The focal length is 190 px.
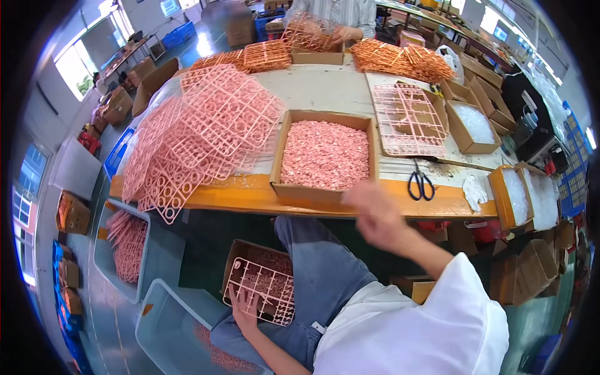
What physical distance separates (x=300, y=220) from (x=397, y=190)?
30.3 centimetres

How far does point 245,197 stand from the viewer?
17.37 inches

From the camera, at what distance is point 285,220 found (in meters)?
0.603

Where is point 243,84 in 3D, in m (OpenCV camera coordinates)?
(-0.163, -0.286, 0.407)

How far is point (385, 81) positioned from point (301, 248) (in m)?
0.640

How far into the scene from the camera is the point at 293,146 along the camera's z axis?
427 millimetres

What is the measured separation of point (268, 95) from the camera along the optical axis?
45.1cm

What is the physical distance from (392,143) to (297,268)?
1.386ft

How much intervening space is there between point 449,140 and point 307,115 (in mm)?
437

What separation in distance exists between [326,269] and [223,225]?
1.259m

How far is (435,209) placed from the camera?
0.403 m

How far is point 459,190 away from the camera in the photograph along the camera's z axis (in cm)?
41.4

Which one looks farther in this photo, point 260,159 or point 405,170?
point 260,159

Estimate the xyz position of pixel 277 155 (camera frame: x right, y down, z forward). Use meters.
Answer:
(-0.063, -0.087, 0.396)

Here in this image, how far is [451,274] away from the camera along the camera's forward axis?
0.788 feet

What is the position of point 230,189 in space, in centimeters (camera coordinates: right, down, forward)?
(-18.9, -1.8, 44.7)

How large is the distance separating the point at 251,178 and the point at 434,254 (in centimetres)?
43.8

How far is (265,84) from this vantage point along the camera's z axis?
0.559m

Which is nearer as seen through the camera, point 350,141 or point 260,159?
point 350,141

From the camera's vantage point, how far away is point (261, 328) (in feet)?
1.584
